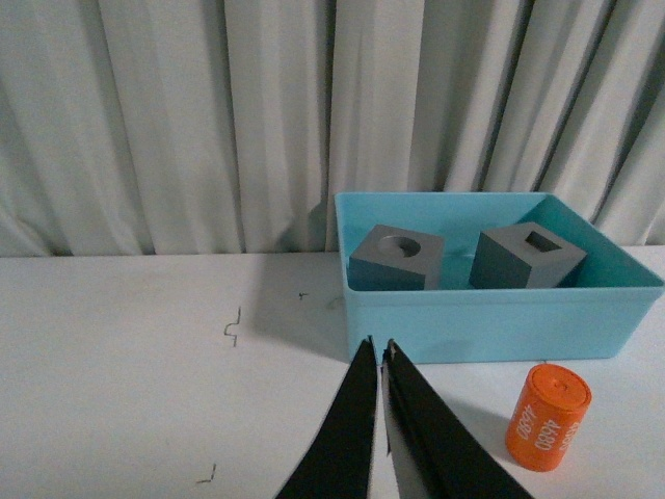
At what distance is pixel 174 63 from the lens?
18.54 inches

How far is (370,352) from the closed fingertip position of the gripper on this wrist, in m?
0.010

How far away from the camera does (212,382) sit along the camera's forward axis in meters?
0.418

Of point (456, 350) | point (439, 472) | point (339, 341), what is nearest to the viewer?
point (439, 472)

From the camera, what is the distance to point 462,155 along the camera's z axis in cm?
56.4

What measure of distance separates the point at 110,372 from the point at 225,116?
0.324 meters

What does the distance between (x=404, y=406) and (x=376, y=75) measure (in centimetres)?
47.2

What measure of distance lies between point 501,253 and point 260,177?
0.320 metres

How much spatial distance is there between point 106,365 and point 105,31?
0.361 metres

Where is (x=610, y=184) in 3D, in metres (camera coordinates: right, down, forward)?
(0.417, -0.107, 0.616)

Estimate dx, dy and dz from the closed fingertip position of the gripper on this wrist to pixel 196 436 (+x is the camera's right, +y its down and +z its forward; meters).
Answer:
(-0.129, 0.138, 0.263)

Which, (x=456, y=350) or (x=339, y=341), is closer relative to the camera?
(x=456, y=350)

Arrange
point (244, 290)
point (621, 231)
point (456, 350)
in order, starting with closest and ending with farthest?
point (456, 350)
point (244, 290)
point (621, 231)

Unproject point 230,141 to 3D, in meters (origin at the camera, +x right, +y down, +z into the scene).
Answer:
(-0.132, -0.147, 0.536)

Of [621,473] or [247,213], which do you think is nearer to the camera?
[621,473]

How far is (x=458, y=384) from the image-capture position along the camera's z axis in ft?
1.374

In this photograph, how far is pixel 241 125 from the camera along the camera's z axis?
0.511 meters

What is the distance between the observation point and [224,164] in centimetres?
55.3

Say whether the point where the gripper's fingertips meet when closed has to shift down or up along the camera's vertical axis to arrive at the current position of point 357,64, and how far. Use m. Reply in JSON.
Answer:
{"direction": "up", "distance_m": 0.238}

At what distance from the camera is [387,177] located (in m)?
0.568

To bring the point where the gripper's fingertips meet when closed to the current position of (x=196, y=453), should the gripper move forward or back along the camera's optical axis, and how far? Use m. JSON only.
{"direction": "forward", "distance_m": 0.249}

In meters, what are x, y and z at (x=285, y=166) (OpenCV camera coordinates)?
(-0.062, -0.118, 0.551)

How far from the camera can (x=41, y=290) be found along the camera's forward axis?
545 millimetres

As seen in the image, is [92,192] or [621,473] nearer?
[621,473]

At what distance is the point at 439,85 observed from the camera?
52.0 cm

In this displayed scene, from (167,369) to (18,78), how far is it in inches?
14.64

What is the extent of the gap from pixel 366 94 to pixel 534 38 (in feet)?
0.688
